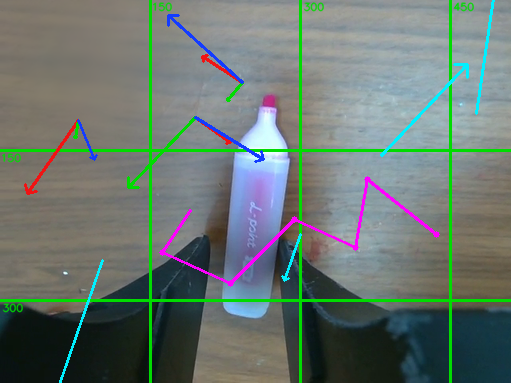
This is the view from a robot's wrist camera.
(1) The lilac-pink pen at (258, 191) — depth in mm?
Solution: The camera is 132 mm from the lilac-pink pen at (258, 191).
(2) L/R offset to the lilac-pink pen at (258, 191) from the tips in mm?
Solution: Something like 7 mm to the right.
